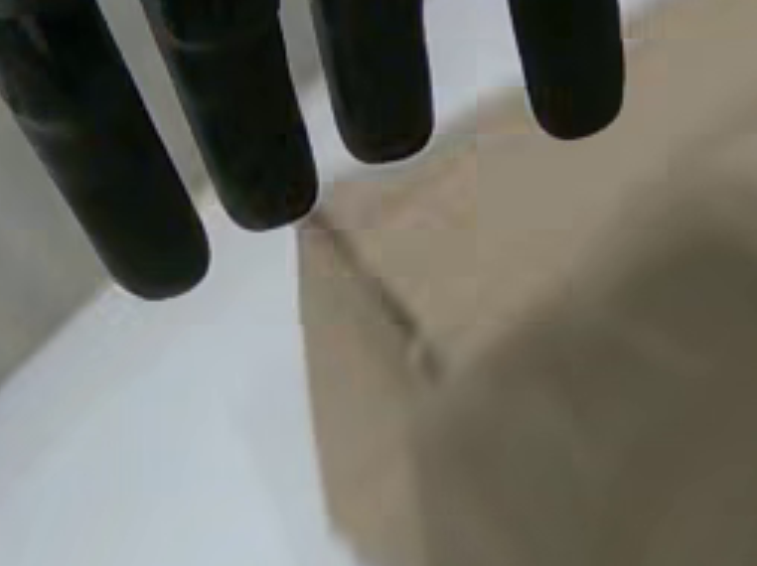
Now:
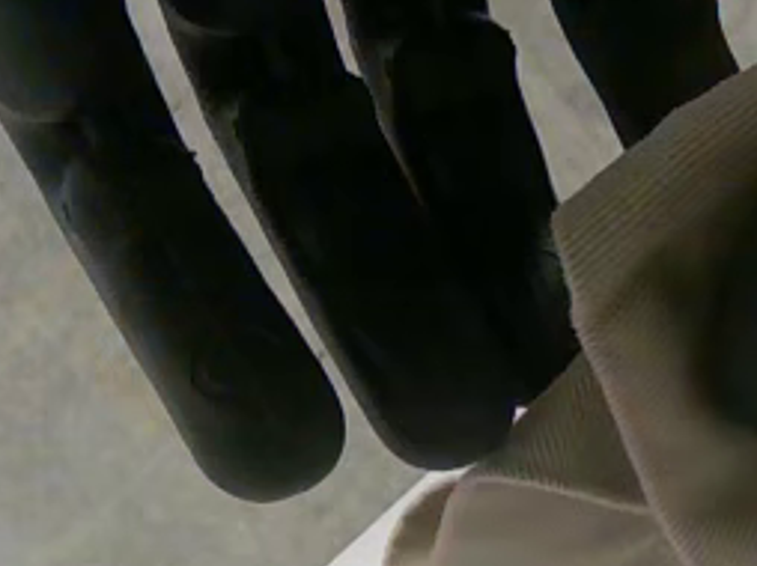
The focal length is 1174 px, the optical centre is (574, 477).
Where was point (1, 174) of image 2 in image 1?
out of view
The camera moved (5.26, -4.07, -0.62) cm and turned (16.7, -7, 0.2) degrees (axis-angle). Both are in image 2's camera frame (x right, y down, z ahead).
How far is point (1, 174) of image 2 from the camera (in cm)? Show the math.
Same point in image 1: out of view, so can't triangulate
Depth by eye: about 64.8 cm
